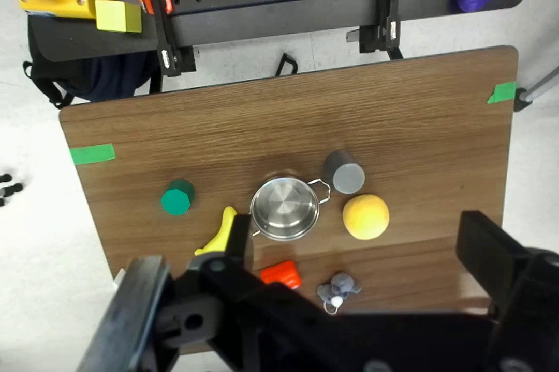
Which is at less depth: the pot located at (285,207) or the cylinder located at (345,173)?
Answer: Between the pot located at (285,207) and the cylinder located at (345,173), the one that comes first in depth is the cylinder.
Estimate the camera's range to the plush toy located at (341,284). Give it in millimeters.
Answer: The camera is separated from the plush toy located at (341,284) by 609 millimeters.
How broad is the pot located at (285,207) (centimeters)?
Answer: The breadth of the pot located at (285,207) is about 10.2 centimeters.
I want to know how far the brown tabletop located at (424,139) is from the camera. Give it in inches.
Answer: Seen from the camera, the brown tabletop located at (424,139) lies at a depth of 21.9 inches.
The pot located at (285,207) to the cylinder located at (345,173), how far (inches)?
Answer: Measured point to point, the pot located at (285,207) and the cylinder located at (345,173) are 4.9 inches apart.
